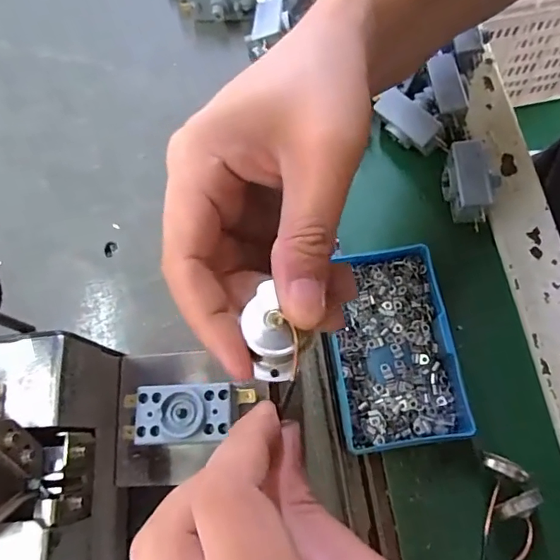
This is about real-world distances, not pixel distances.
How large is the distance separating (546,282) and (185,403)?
0.23 metres

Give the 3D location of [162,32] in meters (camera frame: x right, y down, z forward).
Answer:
(-0.090, -0.189, 0.373)

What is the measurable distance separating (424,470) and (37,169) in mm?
322

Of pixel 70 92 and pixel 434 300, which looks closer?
pixel 434 300

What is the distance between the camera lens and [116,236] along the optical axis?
1.048 feet

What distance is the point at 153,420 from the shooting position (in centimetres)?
23.5

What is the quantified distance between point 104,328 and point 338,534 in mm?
203

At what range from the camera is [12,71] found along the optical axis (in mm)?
372

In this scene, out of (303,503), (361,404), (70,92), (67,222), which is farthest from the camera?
(70,92)

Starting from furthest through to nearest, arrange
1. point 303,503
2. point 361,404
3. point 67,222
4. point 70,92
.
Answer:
point 70,92 > point 67,222 > point 361,404 > point 303,503

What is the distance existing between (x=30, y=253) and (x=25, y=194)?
44 millimetres

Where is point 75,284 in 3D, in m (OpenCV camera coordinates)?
(-0.130, 0.003, 0.311)

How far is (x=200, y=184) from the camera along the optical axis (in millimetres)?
163

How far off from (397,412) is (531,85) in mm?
1059

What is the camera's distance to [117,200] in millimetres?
326

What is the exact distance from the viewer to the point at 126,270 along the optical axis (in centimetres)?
31.0

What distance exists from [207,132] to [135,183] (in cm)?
18.1

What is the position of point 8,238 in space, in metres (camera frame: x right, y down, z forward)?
(-0.178, -0.027, 0.320)

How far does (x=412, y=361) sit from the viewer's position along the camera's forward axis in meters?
0.30

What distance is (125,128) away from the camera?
13.52 inches

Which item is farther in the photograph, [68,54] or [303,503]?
[68,54]

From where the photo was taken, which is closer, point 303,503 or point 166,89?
point 303,503

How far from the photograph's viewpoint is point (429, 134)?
324 millimetres
